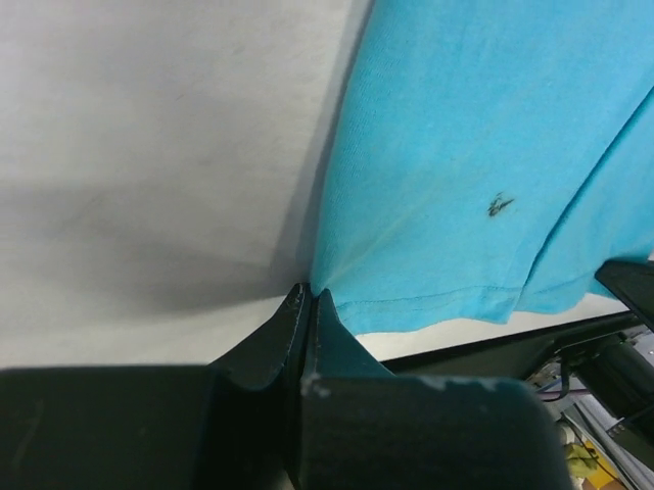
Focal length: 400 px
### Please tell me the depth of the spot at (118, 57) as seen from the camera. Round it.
Roughly 8 cm.

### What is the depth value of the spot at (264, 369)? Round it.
Roughly 7 cm.

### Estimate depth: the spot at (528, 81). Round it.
Roughly 12 cm.

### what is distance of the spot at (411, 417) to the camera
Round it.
Roughly 3 cm.

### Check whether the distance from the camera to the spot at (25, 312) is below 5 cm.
No.

